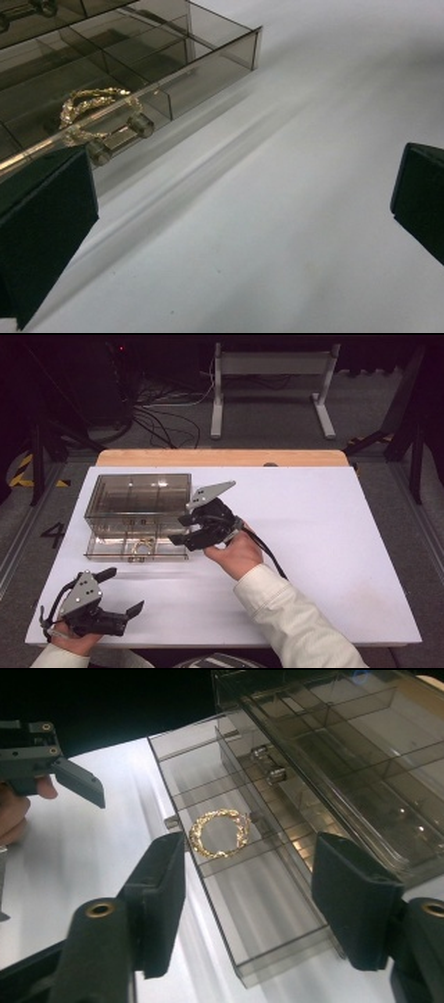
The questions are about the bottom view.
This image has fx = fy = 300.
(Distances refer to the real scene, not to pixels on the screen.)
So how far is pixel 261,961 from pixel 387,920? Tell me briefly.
Somewhere around 0.101 meters.
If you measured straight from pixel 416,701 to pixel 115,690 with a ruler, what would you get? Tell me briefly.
~0.359 meters
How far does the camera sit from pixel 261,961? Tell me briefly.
It's about 0.160 meters away.
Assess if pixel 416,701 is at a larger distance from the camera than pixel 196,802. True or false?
False.
